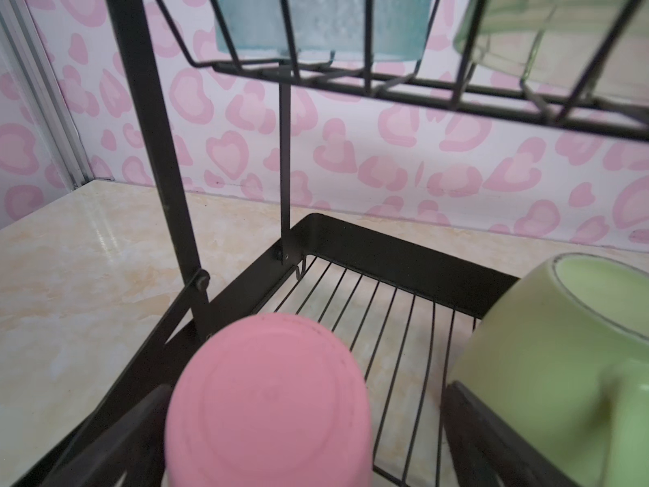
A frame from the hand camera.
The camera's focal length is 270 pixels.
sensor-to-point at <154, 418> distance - 7.8 centimetres.
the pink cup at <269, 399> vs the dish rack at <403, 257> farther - The dish rack.
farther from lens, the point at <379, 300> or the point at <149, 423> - The point at <379, 300>.
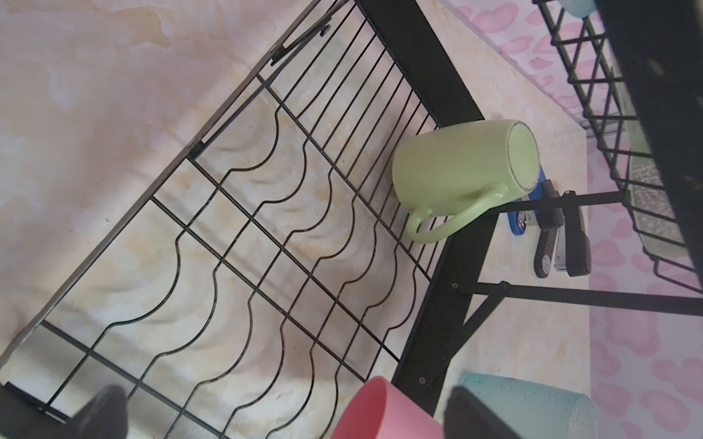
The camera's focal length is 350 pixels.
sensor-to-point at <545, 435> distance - 38.5 centimetres.
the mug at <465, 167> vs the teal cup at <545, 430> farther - The teal cup.
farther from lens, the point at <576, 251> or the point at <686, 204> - The point at <576, 251>.
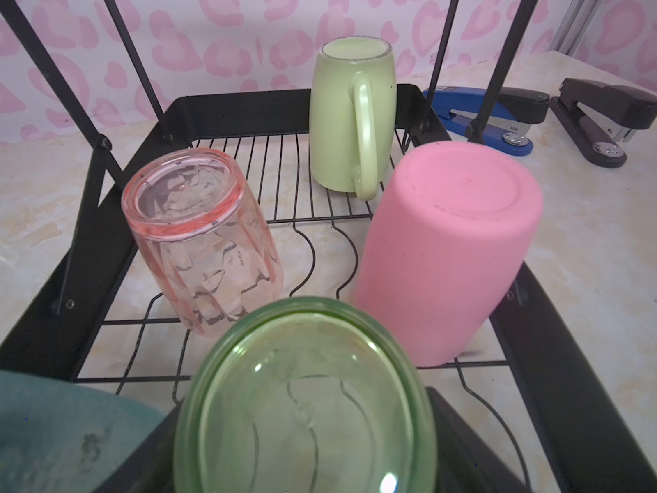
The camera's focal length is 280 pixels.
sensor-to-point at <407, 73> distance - 54.9 centimetres.
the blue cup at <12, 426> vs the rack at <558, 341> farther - The rack.
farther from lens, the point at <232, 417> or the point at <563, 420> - The point at <563, 420>.
